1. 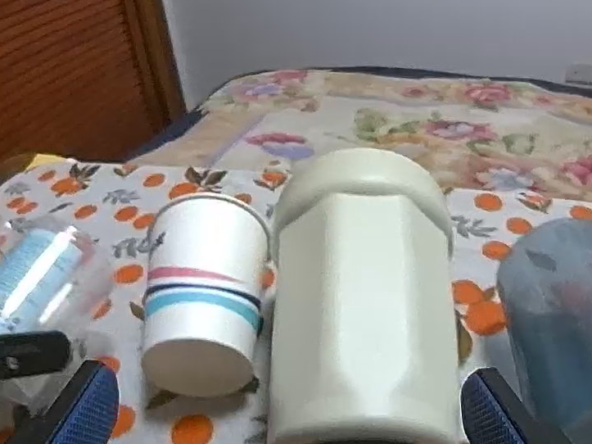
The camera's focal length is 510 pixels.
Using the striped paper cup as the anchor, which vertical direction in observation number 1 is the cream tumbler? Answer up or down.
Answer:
down
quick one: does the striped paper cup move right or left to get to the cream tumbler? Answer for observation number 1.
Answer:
right
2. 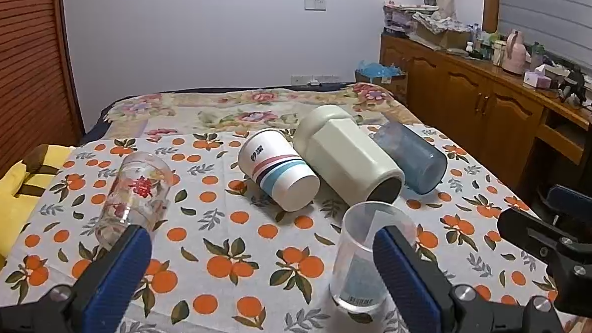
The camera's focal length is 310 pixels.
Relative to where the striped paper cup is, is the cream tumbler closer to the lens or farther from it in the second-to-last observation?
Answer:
closer
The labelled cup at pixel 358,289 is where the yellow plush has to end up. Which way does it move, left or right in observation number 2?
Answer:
right
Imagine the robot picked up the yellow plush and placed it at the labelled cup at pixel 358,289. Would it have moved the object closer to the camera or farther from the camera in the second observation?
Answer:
closer
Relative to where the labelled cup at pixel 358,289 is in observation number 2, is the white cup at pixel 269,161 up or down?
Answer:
up
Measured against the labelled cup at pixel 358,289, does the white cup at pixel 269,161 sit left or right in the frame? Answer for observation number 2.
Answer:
left
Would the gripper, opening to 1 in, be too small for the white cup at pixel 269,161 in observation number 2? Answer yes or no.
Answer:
yes
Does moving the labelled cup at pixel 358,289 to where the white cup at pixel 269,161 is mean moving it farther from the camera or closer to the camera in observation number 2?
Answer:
farther
